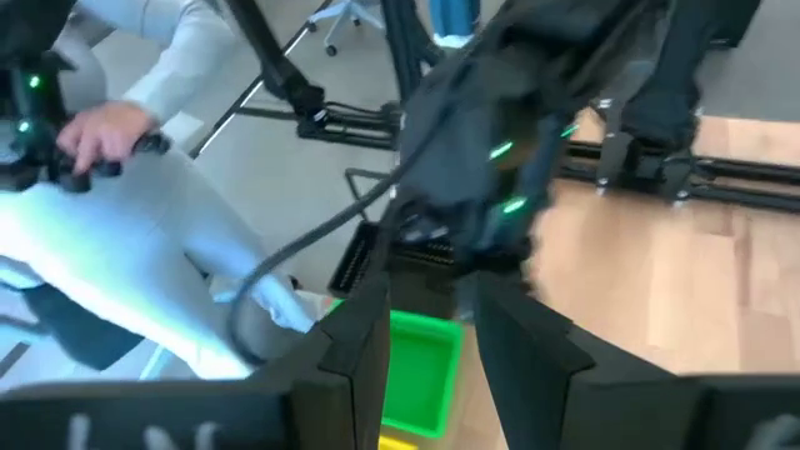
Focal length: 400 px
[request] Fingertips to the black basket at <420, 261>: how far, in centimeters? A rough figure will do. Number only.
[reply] 45
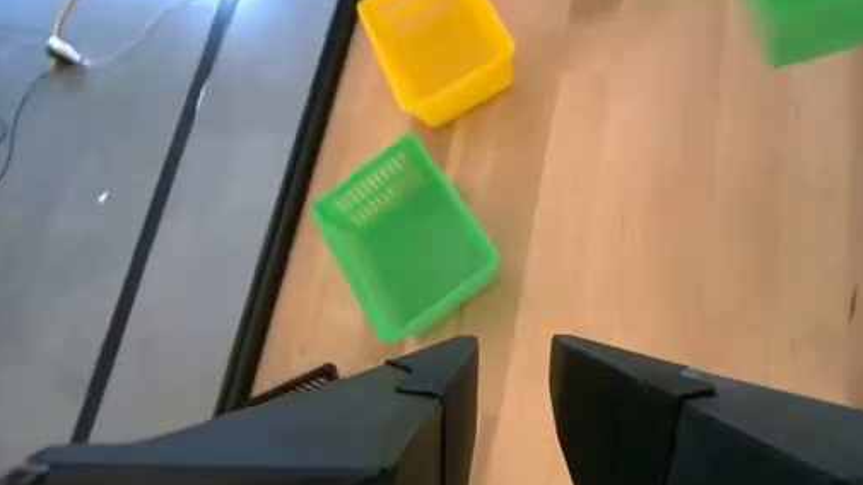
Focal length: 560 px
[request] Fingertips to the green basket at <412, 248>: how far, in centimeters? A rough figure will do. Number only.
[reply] 40
